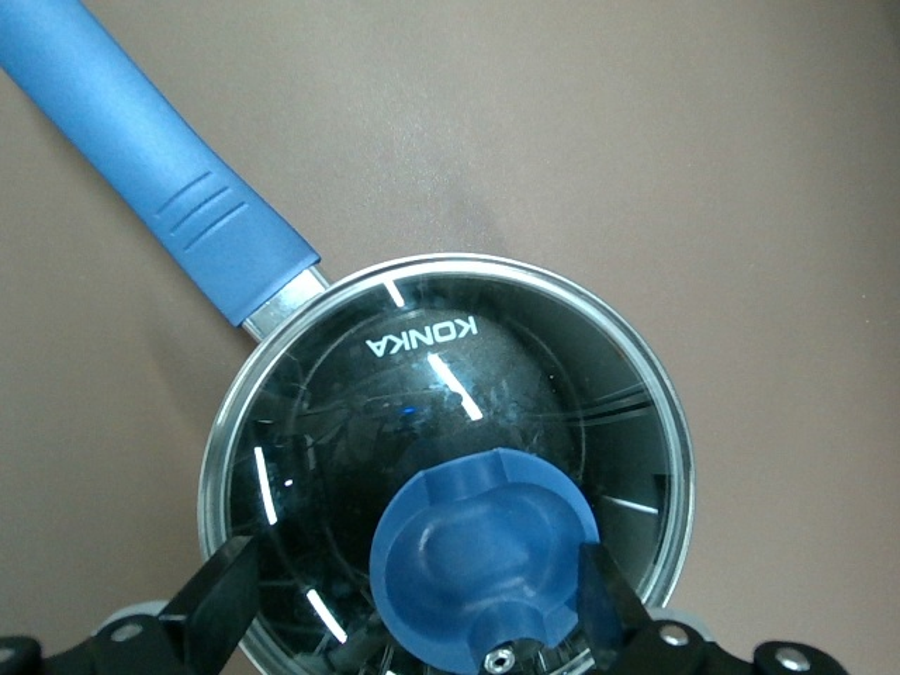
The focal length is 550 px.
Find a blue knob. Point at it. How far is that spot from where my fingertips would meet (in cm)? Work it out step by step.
Where the fingertips would meet: pixel (420, 549), depth ≈ 16.4 cm
Blue knob: pixel (485, 556), depth ≈ 14.4 cm
Ahead = object depth - fingertip depth = 14.4 - 16.4 = -2.0 cm
Right of the fingertips ≈ 1.9 cm
Down from the fingertips ≈ -0.6 cm
Straight-line distance = √(ahead² + right² + down²) = √((-2.0)² + 1.9² + (-0.6)²) = 2.8 cm
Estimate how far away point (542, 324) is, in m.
0.20
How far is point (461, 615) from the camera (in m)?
0.14
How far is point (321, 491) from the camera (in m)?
0.19
